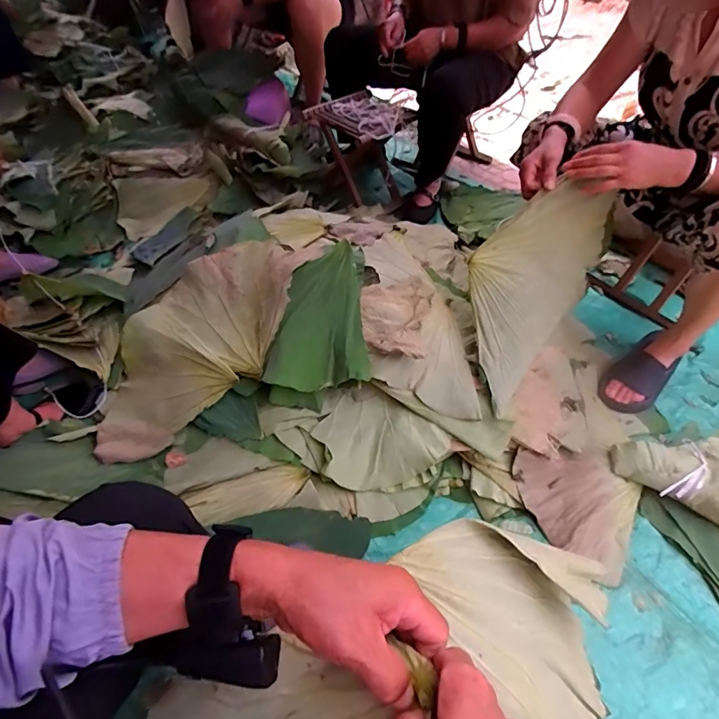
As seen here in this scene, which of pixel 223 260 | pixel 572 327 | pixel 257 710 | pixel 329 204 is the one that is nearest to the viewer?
pixel 257 710

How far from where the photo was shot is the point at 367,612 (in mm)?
304

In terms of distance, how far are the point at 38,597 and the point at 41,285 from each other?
3.379 feet

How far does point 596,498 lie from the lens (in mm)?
910

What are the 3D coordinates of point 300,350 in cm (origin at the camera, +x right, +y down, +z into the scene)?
(-11.5, -1.8, 92.2)

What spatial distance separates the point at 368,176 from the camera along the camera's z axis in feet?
5.465

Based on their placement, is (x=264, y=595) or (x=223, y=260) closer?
(x=264, y=595)

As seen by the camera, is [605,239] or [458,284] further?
[458,284]

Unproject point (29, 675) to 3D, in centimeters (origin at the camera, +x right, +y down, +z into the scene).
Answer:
(-20.7, 19.9, 29.6)

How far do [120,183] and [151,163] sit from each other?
0.390 ft

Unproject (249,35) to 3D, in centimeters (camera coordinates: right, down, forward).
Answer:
(-51.8, -152.4, 222.0)

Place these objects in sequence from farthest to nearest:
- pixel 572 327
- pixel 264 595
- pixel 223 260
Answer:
pixel 572 327 → pixel 223 260 → pixel 264 595

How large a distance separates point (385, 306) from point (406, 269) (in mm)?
132

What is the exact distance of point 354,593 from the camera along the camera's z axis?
310 mm

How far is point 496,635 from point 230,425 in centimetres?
61.6

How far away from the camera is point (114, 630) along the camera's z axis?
317mm

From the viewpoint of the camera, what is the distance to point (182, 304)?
105.1 cm

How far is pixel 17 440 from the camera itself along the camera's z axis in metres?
0.908

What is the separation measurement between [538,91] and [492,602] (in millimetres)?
2351

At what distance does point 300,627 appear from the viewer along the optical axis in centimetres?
30.4

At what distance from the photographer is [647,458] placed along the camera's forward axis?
91.9cm

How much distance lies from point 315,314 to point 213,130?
0.960 metres
